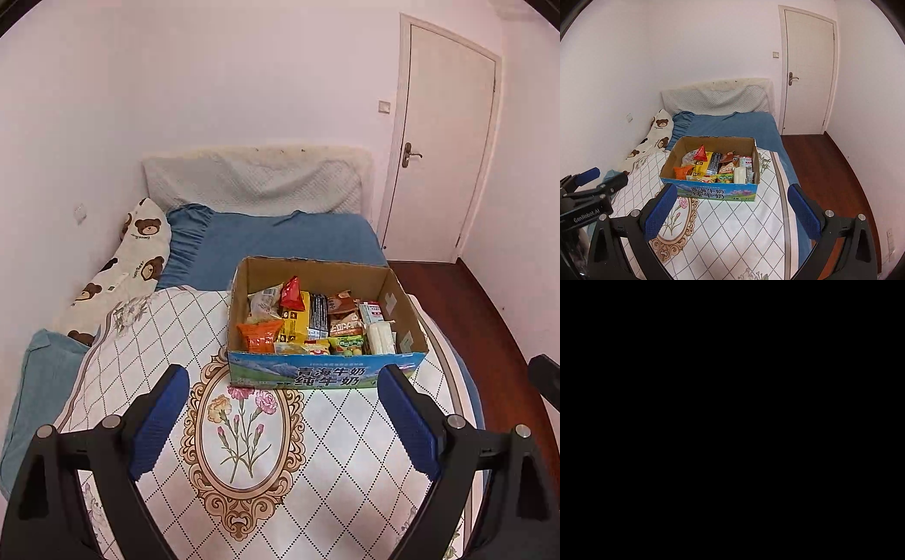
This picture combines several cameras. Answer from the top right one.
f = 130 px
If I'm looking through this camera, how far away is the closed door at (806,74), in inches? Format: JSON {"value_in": 56.2}
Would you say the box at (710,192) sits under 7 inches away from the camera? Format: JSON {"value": false}
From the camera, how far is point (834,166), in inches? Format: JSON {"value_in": 55.1}
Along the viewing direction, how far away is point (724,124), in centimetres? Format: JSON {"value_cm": 147.8}
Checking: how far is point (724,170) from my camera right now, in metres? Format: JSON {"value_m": 0.509}
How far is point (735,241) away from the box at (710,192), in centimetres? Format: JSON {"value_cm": 17.5}
